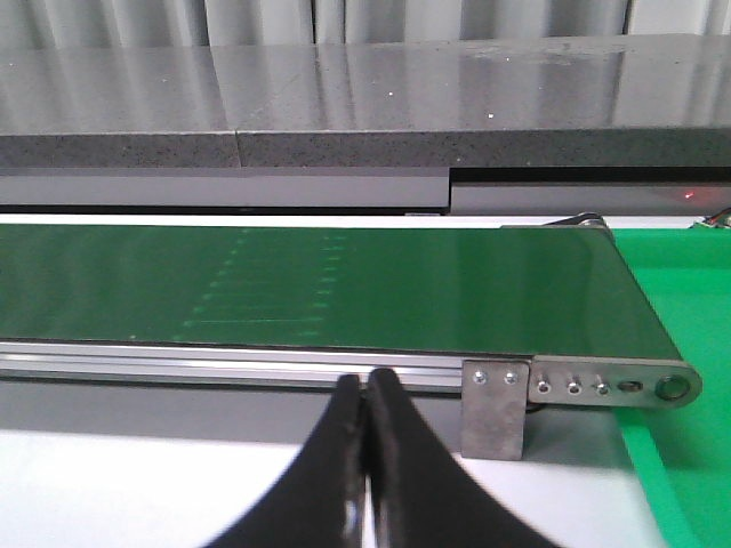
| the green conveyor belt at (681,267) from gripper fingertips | 43 centimetres |
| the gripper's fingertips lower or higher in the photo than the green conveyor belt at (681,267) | lower |
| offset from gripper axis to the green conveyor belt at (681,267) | right by 26 centimetres and down by 10 centimetres |
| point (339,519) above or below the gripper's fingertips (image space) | below |
